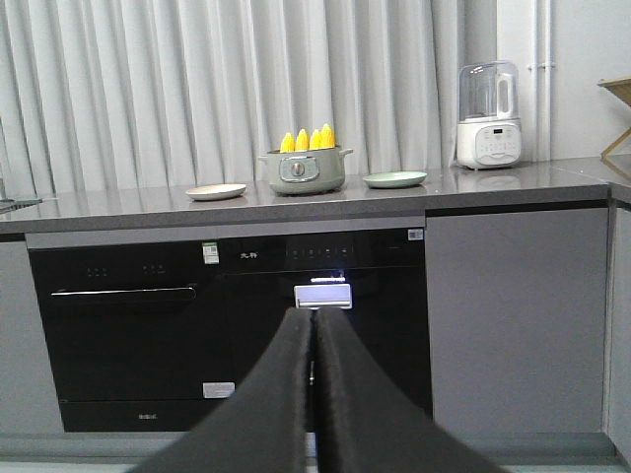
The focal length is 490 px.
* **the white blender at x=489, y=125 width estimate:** 0.2 m
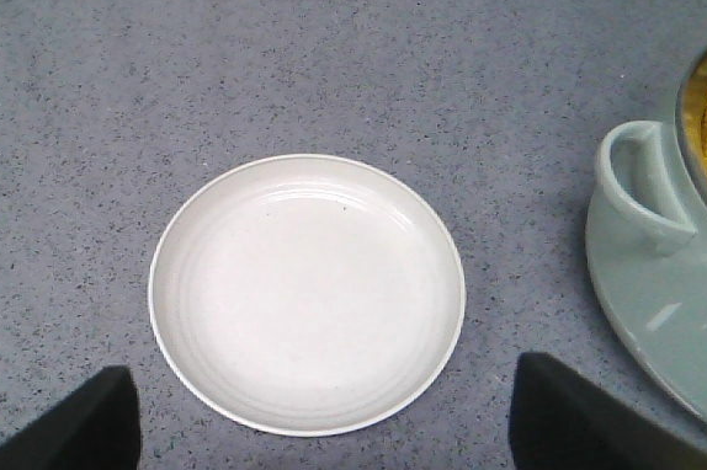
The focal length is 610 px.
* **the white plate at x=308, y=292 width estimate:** 0.2 m
